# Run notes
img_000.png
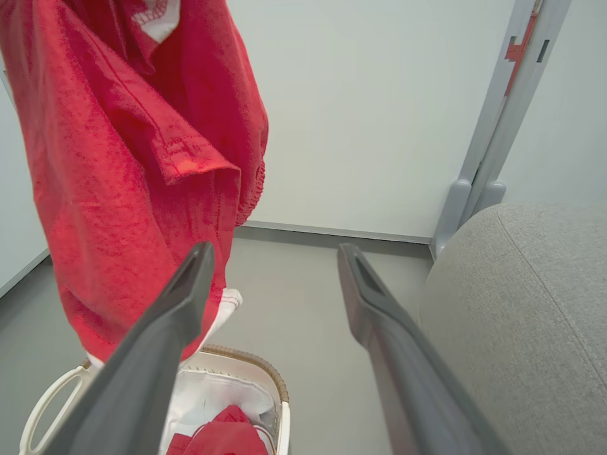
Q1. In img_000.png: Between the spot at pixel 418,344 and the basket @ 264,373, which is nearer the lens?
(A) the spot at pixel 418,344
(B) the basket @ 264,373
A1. A

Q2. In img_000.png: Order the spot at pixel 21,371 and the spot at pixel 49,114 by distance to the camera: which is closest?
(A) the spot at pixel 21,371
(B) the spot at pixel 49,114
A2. B

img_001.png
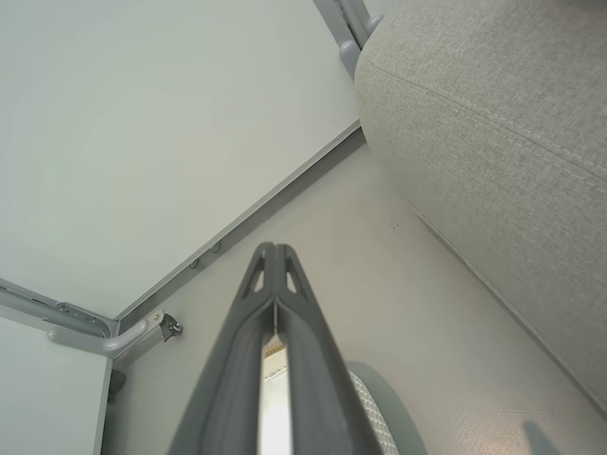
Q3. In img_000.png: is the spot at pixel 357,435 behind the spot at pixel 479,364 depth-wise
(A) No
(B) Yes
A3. B

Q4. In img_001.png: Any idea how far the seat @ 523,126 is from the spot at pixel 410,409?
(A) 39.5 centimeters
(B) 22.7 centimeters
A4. A

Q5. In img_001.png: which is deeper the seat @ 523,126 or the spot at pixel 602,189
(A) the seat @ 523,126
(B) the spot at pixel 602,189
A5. A

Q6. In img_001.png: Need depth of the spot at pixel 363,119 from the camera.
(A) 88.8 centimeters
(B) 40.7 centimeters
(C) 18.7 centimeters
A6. B

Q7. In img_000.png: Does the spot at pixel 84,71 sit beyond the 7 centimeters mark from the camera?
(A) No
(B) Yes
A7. B

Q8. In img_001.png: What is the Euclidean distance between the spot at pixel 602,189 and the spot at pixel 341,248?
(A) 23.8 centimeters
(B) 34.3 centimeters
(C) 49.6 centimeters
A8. C

